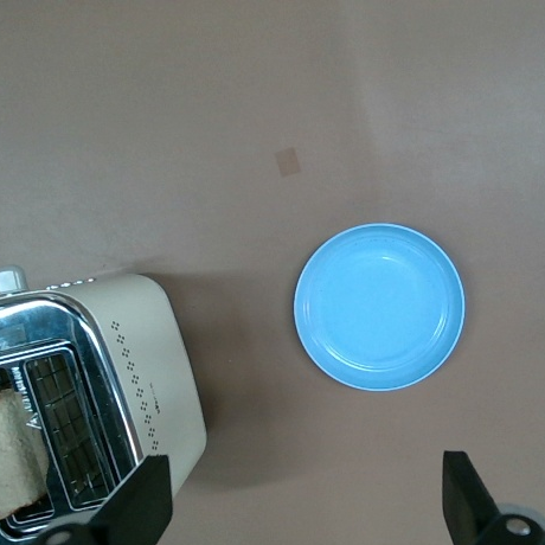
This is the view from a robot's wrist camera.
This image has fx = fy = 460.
Prompt: If the gripper slid straight sideways into the toaster, which side of the toaster, as the camera sees it, would not take the hit, left or right?
(a) right
(b) left
Response: b

Prompt: To get closer to the toaster, which way should the gripper slide sideways in the camera's view, right or left?
(a) right
(b) left
Response: b

Prompt: Scanning sideways across the image, starting from which edge, left or right, would the blue plate at (378, 302) turn up later?
(a) left
(b) right
Response: a

